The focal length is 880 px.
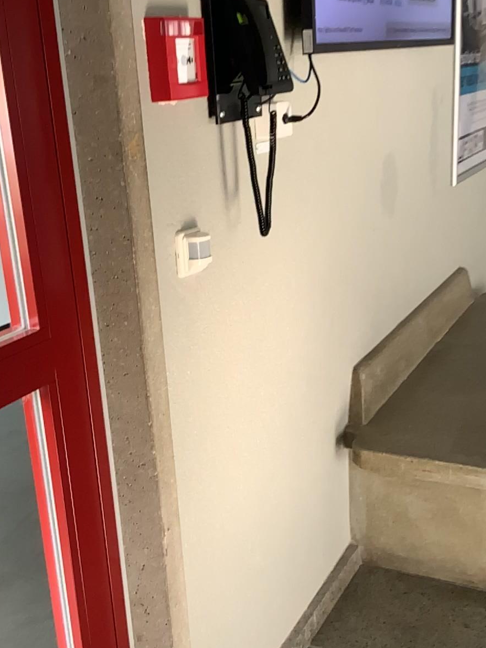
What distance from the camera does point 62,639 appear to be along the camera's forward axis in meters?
1.54

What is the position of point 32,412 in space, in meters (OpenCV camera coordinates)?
(-0.33, 0.14, 1.41)

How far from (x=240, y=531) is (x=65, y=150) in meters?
0.98

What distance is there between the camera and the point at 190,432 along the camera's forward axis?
175 centimetres

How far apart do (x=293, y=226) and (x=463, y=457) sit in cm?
77

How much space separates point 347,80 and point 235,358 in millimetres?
918

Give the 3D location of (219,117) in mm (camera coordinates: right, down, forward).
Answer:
(-45, -389, 1691)

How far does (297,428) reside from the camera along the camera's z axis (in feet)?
7.41

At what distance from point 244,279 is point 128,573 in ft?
2.17

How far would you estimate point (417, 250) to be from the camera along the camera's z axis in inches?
123

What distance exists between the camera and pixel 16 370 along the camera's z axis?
52.7 inches

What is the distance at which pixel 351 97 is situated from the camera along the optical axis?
242 centimetres

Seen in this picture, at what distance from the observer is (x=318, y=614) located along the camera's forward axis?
2410 mm

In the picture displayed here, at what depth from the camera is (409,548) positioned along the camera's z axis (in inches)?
102

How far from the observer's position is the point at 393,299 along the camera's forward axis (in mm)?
2922

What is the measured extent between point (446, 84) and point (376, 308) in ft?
3.34

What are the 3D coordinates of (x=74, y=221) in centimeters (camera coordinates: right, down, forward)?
(-27, -17, 145)
